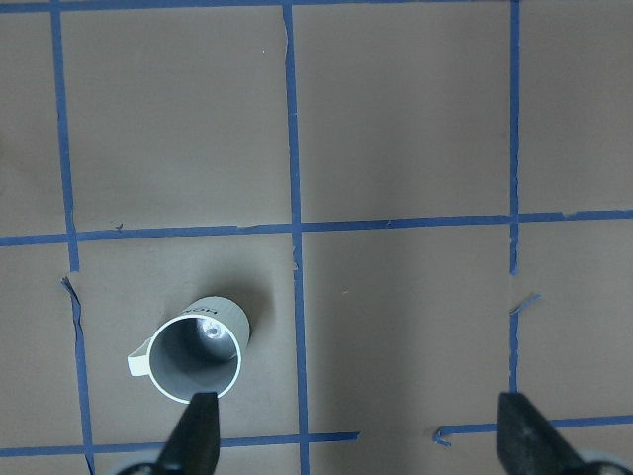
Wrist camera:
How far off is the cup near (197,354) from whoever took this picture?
About 502 mm.
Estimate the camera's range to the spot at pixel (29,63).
About 472 mm.
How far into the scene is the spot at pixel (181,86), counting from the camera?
About 481 mm.
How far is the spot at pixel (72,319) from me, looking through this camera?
About 496 mm.
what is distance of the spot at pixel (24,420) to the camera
About 503 mm.
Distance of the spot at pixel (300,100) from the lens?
About 487 mm.
